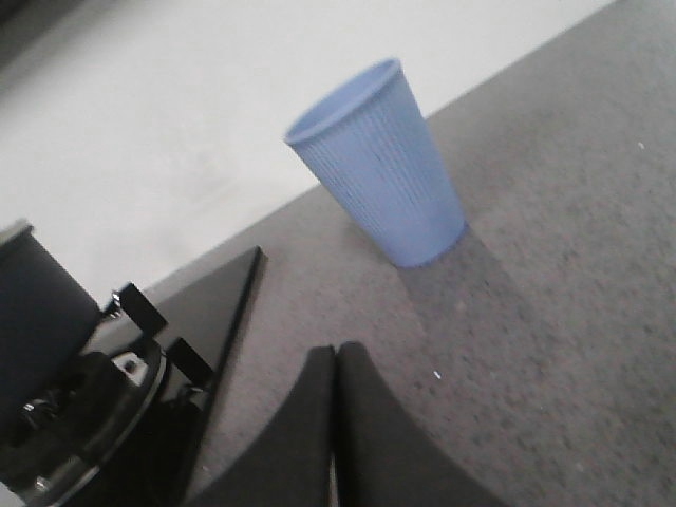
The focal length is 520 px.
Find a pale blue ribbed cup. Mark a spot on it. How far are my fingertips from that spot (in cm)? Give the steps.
Where the fingertips would meet: pixel (348, 383), depth: about 11.7 cm
Pale blue ribbed cup: pixel (362, 139), depth: about 27.9 cm
Forward = object depth - fingertip depth = 27.9 - 11.7 = 16.2 cm
Right of the fingertips: about 1.2 cm
Down from the fingertips: about -8.6 cm
Straight-line distance = sqrt(forward^2 + right^2 + down^2) = sqrt(16.2^2 + 1.2^2 + (-8.6)^2) = 18.4 cm
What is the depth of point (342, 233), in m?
0.45
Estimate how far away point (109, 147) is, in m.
0.58
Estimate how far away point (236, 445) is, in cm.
28.8
